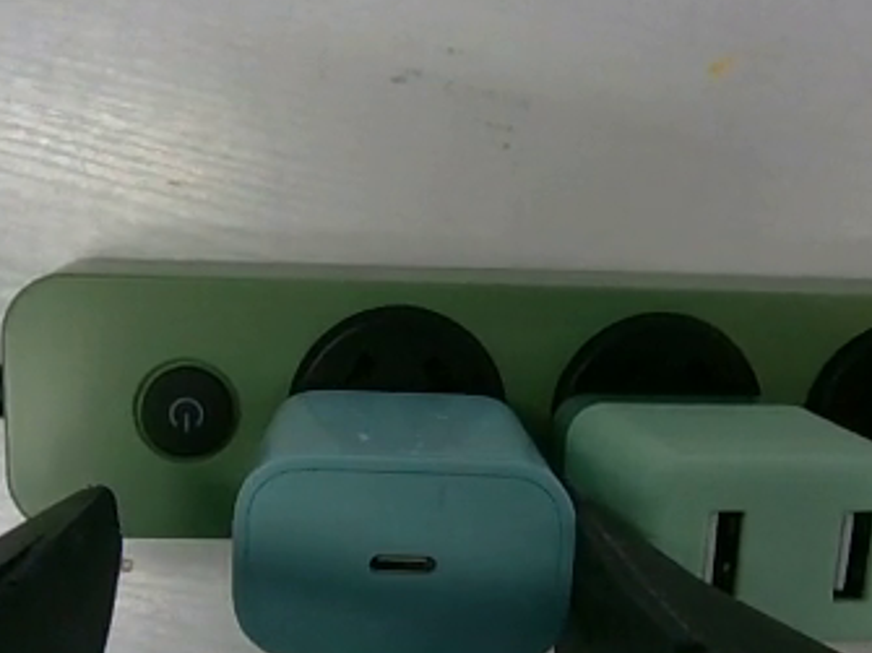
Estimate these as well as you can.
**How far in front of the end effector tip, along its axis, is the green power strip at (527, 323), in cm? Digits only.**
3.3

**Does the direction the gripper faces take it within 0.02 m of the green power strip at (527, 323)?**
nope

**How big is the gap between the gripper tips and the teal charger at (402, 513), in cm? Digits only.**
2.9

